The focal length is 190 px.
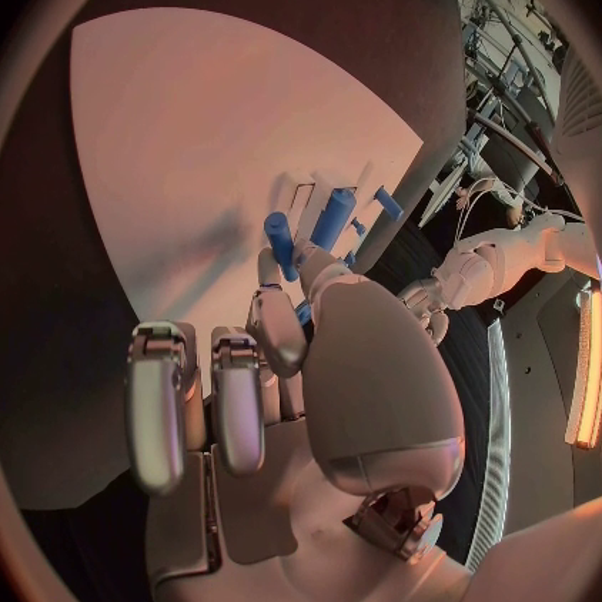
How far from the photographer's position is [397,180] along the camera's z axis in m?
0.275

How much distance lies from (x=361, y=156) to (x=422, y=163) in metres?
0.283

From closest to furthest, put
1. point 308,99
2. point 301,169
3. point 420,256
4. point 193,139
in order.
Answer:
1. point 193,139
2. point 308,99
3. point 301,169
4. point 420,256

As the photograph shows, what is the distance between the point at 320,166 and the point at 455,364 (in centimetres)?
181.0

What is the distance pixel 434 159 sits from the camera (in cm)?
35.8

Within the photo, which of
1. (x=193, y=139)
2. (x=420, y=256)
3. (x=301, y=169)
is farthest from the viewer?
(x=420, y=256)

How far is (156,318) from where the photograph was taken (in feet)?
0.382

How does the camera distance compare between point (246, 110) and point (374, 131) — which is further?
point (374, 131)

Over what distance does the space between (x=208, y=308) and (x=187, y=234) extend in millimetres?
74

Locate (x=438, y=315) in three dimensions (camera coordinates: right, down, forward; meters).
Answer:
(0.289, 0.024, 0.340)

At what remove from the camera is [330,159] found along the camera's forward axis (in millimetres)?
141

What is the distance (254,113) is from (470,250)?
1.338ft

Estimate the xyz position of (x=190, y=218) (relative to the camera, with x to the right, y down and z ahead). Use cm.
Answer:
(-6.2, -3.7, 9.4)

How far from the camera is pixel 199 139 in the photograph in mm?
69

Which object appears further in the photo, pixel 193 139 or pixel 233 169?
pixel 233 169

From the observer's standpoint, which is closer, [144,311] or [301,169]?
[144,311]

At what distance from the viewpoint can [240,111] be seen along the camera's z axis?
7.3cm

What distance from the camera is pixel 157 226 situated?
0.080 m

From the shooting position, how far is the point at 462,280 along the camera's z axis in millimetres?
279

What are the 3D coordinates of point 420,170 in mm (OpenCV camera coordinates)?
(265, -238, 343)

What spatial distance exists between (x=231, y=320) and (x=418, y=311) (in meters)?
0.360

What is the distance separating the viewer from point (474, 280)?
265mm

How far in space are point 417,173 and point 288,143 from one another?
1.263 ft
